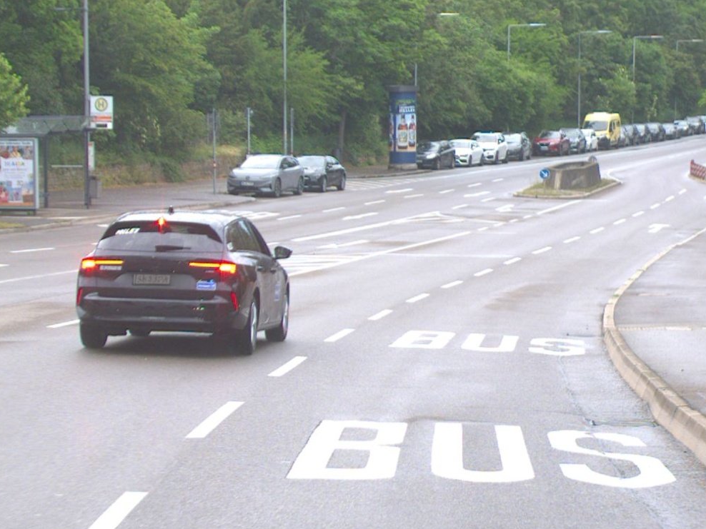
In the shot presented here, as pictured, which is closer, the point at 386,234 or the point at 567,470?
the point at 567,470

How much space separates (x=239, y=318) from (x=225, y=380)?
318 cm

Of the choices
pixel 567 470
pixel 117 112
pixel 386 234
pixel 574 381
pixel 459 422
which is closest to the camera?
pixel 567 470

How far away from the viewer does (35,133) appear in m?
70.6

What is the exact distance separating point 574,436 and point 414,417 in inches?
55.2

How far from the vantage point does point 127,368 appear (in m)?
21.6

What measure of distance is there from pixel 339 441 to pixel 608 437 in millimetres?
2208

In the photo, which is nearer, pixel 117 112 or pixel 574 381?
pixel 574 381

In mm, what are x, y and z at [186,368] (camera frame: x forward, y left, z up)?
(22311, 1516, -944)

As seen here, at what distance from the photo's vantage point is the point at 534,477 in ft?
45.4

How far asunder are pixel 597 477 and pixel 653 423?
14.7 ft

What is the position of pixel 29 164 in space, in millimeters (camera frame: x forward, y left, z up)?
(70727, 9296, 2859)

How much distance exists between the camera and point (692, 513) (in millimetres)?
12504

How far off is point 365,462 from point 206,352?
972 centimetres

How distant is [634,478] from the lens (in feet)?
46.2

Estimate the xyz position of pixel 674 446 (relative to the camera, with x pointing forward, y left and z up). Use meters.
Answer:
(16.31, -2.15, -1.21)

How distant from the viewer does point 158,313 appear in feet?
76.4

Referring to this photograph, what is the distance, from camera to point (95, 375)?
811 inches

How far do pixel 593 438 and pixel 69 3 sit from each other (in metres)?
62.4

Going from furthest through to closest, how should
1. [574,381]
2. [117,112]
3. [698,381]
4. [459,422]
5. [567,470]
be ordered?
[117,112], [574,381], [698,381], [459,422], [567,470]

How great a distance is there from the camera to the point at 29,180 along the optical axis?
70814mm

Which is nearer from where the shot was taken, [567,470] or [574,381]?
[567,470]

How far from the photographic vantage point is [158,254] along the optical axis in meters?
23.3
